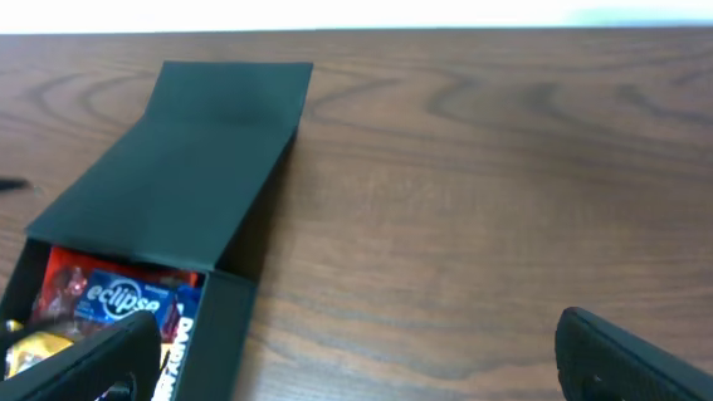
Does the camera see the surface at (73, 63) from a shorter distance than the lid at (205, 157)?

No

Does the camera see the surface at (28, 233) from a shorter distance than the surface at (675, 270)?

No

Does the camera see the box at (211, 333) from a shorter distance than the surface at (116, 106)?

Yes

